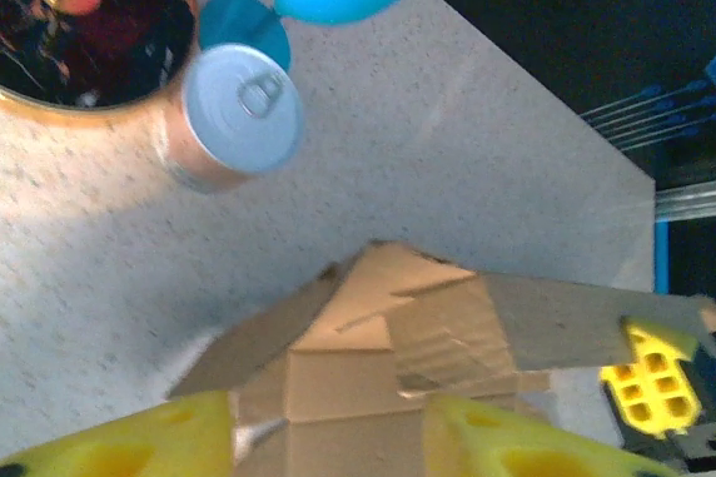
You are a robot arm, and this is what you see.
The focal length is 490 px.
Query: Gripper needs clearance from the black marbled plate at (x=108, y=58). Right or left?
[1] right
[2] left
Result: [1] right
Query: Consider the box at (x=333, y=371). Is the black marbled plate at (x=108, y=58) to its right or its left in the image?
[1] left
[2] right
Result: [1] left
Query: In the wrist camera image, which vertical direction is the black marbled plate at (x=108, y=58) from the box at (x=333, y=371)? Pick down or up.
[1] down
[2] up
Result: [2] up
